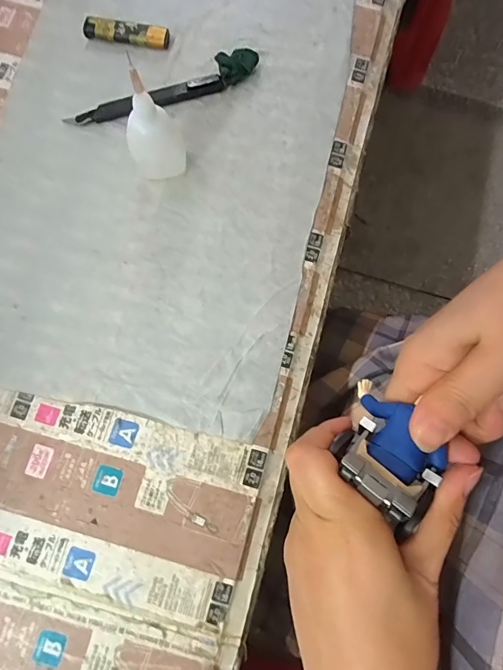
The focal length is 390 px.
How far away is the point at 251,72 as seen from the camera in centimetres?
37.1

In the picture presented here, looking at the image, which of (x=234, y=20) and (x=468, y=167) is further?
(x=468, y=167)

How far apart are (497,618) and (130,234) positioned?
344mm

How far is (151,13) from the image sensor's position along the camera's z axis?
385 millimetres

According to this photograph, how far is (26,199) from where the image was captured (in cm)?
34.9

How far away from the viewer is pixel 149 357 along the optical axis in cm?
32.0

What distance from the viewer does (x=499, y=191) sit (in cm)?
106.0

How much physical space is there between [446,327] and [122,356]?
0.798 ft

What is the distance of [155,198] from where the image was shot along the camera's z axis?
1.151 feet

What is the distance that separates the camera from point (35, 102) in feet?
1.20

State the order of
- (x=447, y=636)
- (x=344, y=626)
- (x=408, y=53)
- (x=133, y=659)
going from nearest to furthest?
(x=344, y=626) < (x=447, y=636) < (x=133, y=659) < (x=408, y=53)

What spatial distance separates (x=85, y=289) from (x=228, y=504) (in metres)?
0.21

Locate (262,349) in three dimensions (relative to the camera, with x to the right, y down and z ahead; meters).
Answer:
(0.009, 0.012, 0.322)

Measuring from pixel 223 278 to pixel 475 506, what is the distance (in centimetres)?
23.8

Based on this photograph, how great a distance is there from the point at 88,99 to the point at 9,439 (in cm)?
31.0

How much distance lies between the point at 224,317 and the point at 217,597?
0.688ft

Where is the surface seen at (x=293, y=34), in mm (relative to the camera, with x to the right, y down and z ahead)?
(42, -300, 390)

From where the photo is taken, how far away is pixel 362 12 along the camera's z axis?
1.290 feet

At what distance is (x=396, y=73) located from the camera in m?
1.14

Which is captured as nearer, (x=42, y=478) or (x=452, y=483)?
(x=452, y=483)

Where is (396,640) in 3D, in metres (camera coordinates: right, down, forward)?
(0.056, 0.119, 0.152)

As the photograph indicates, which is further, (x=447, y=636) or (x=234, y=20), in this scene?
(x=234, y=20)

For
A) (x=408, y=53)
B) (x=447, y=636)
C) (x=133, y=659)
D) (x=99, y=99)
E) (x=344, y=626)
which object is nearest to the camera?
(x=344, y=626)
